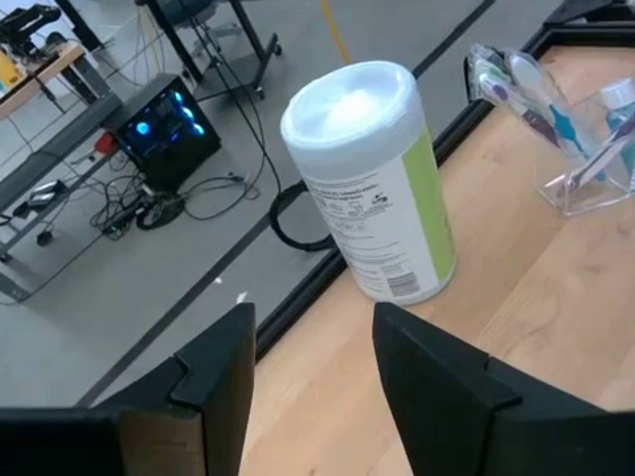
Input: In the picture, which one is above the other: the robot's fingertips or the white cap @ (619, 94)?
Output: the white cap @ (619, 94)
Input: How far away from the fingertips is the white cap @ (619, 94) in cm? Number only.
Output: 40.4
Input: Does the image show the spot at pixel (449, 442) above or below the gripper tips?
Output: below
